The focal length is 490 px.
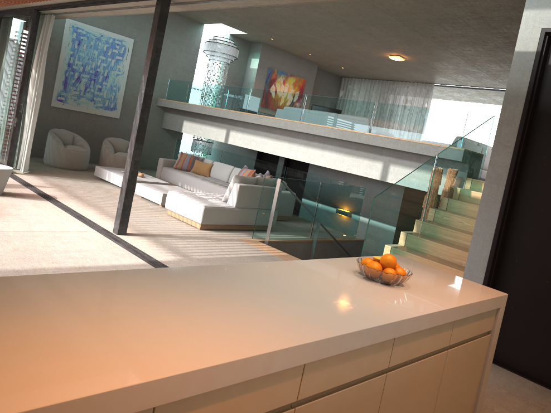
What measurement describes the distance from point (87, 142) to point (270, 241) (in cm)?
672

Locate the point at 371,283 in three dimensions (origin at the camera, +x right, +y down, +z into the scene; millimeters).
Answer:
(517, 413, 2711)

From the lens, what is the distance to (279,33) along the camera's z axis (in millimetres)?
12806

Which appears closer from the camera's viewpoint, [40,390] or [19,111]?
[40,390]

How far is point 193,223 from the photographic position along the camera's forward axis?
24.5ft

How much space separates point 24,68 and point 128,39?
164 inches

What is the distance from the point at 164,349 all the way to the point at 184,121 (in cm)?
1173

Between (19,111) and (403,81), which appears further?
(403,81)

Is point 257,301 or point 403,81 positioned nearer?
point 257,301

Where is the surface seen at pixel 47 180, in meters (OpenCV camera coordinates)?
(-4.04, -0.46, 8.73)

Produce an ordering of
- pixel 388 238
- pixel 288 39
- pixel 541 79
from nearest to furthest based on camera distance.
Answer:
pixel 541 79 < pixel 388 238 < pixel 288 39

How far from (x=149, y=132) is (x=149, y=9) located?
684 cm

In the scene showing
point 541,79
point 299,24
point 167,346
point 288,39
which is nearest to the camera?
point 167,346

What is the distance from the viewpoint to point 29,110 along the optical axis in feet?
29.5

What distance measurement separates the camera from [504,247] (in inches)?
179

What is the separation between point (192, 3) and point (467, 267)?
165 inches

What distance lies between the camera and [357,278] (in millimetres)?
2758

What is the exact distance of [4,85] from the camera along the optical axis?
9.09 metres

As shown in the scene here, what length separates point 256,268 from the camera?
2.52 meters

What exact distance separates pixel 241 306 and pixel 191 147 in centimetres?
1175

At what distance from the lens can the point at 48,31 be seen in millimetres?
8743

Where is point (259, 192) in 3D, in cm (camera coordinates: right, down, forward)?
(-26, -24, 796)

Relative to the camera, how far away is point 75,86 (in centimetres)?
1150
